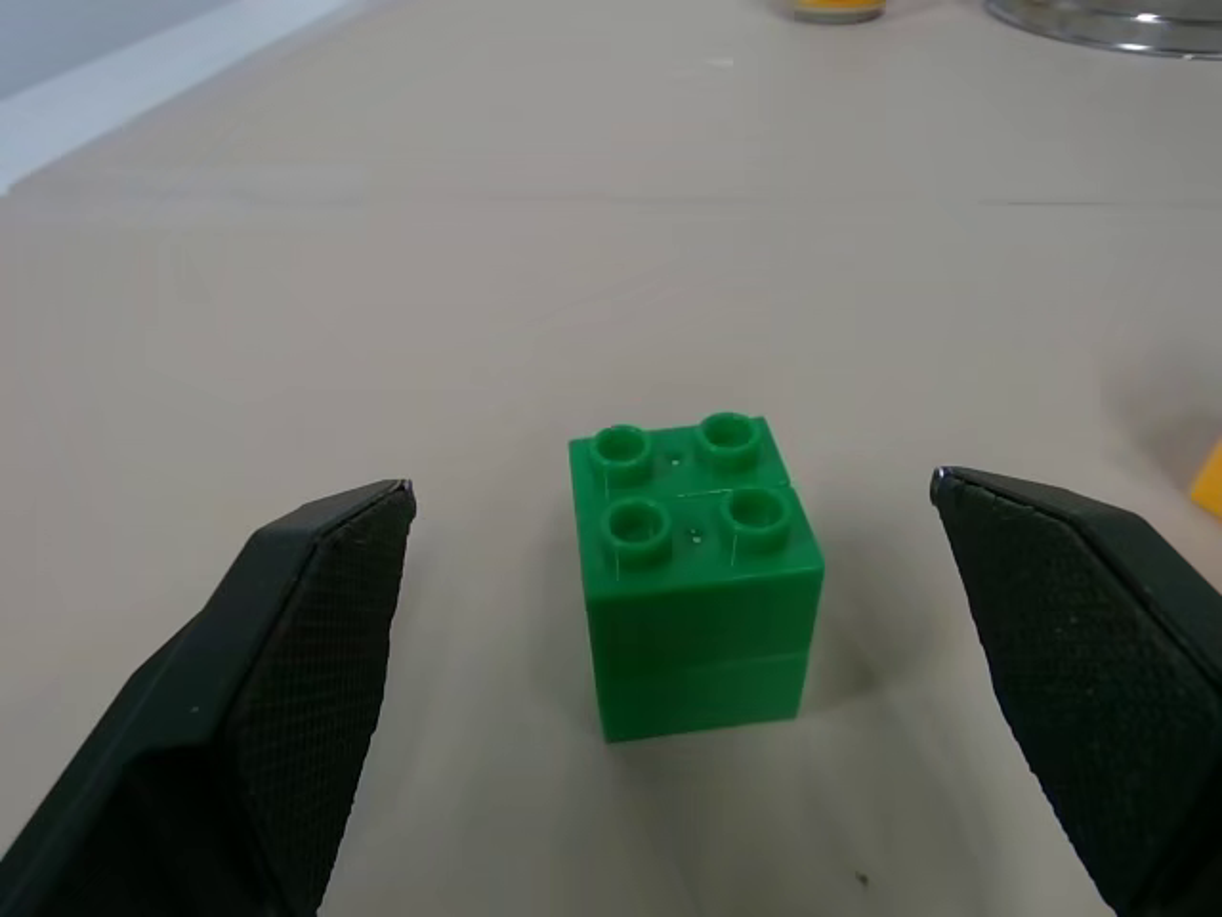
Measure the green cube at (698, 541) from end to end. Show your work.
True size: about 4.8 cm
Endpoints: (684, 427), (723, 727)
Size in pixels = sqrt((723 - 684)^2 + (727 - 427)^2) = 303 px
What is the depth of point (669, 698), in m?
0.112
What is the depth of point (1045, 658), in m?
0.077
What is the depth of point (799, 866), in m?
0.105
